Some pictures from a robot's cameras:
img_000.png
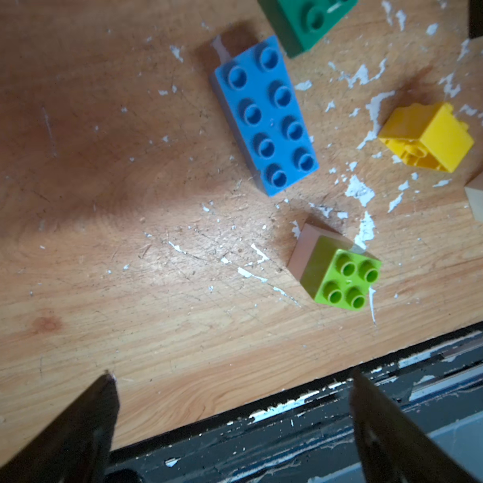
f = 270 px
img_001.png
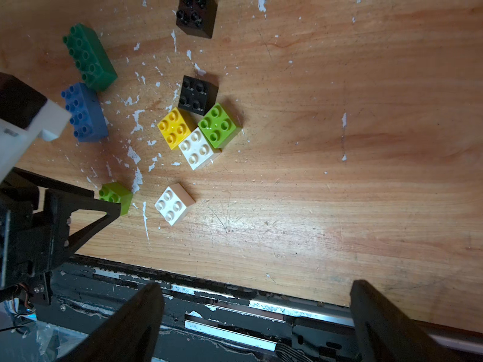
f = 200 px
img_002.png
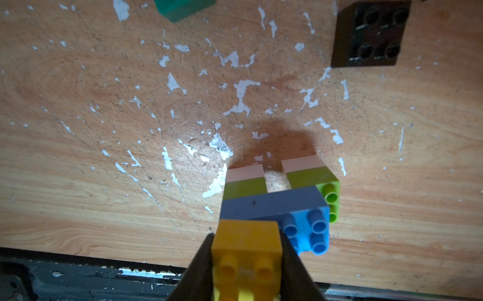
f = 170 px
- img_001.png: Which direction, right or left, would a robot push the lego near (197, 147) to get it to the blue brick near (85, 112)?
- left
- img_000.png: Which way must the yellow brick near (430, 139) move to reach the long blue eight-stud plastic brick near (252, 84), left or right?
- left
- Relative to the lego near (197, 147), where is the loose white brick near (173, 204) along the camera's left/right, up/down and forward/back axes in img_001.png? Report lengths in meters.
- 0.03 m left, 0.06 m down, 0.02 m forward
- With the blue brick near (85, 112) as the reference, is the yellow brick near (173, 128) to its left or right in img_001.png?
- right
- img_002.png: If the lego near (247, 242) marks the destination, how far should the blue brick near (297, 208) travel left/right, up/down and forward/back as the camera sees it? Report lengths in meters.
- 0.03 m left, 0.01 m down, 0.02 m back
